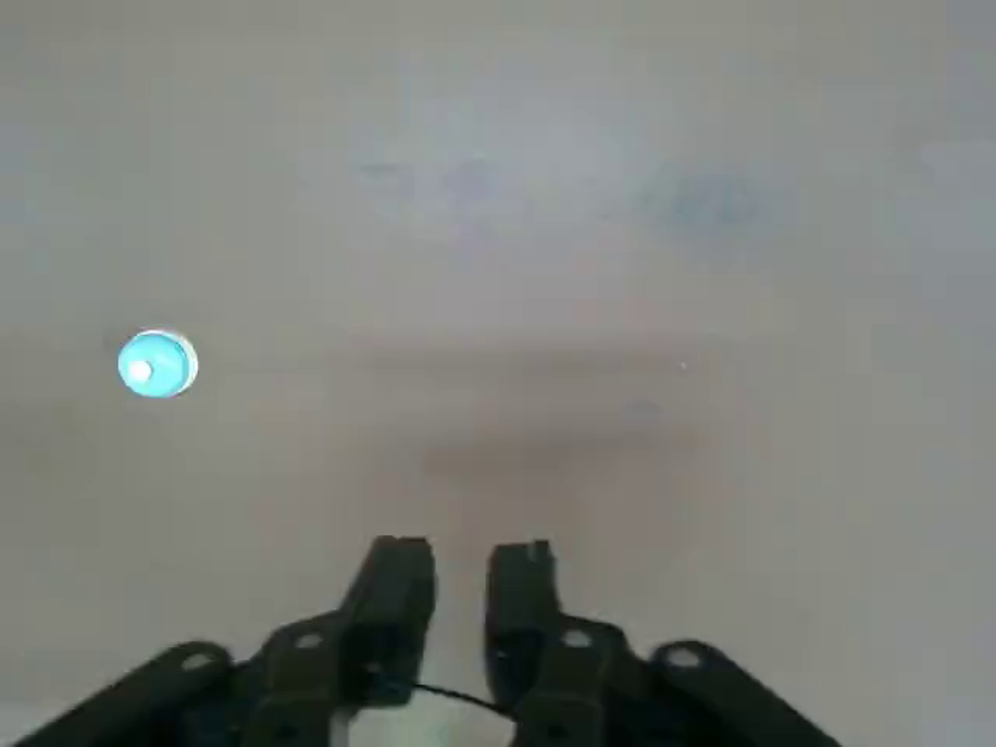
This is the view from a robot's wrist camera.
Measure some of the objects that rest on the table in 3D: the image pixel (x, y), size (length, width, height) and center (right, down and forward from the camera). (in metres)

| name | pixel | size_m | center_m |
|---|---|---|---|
| light blue bottle cap | [154, 363] | [0.059, 0.055, 0.038] | [-0.312, -0.009, 0.550] |

